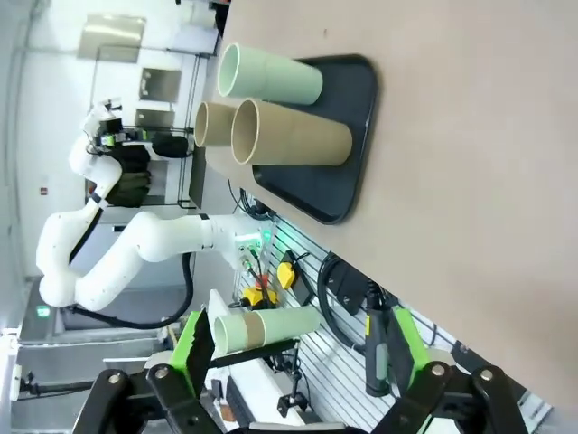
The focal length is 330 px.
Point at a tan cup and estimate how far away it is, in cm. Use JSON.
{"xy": [272, 133], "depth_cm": 38.2}
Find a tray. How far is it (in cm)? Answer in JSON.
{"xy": [321, 190], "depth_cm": 53.2}
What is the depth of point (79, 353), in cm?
290.5
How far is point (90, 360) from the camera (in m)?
2.882
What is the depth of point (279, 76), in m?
0.465
